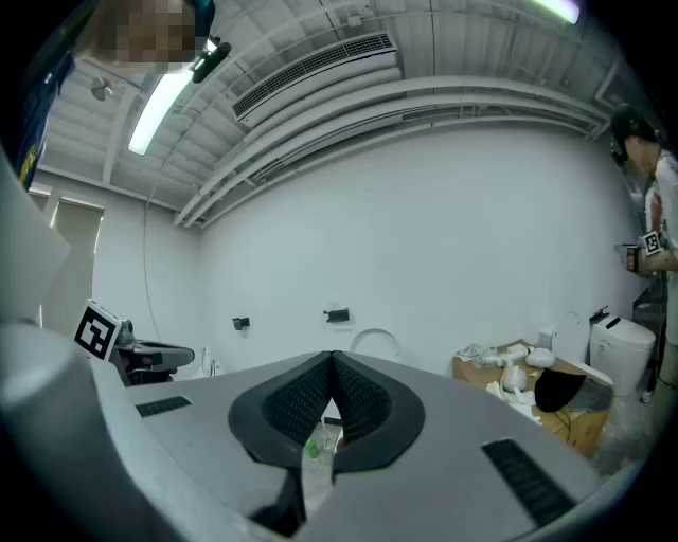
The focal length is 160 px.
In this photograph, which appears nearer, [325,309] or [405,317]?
[405,317]

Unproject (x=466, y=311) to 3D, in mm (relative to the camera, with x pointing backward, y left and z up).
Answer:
(-889, -873, -264)

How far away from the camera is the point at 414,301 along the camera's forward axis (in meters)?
1.02

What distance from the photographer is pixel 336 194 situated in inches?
50.66

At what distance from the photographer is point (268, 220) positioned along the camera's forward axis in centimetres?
153.1

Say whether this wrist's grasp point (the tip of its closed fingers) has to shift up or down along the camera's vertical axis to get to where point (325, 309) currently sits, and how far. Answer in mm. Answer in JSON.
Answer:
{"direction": "down", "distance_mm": 225}

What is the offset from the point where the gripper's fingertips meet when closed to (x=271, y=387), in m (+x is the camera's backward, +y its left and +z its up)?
(0.046, 0.022, 0.001)

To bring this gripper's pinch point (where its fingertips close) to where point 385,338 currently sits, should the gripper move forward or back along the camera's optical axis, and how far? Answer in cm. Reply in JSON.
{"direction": "forward", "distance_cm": 82.2}

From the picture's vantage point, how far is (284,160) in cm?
133.7

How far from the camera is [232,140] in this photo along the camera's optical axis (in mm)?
1171

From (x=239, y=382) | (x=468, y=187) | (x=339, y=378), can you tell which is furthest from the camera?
(x=468, y=187)

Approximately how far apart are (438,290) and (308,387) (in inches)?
44.71

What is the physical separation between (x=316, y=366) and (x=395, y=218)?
120.1cm

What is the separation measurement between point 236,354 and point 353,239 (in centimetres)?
181.2

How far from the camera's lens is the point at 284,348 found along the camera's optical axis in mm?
1355

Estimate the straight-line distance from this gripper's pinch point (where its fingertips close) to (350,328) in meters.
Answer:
1.13

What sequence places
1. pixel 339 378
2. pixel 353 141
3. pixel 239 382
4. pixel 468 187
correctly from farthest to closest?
pixel 353 141 > pixel 468 187 > pixel 339 378 > pixel 239 382

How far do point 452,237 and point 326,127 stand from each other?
4.170ft

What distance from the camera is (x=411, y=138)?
1.09 metres

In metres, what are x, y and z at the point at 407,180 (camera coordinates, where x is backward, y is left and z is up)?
(-1.092, -0.551, 0.719)

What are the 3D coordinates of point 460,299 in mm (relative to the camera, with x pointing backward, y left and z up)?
(-913, -828, -178)

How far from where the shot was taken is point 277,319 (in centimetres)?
140.0

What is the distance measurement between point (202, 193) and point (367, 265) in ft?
6.23

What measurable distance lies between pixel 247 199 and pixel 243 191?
0.16 meters

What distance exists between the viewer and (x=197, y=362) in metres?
1.62

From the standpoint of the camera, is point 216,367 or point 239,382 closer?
point 239,382
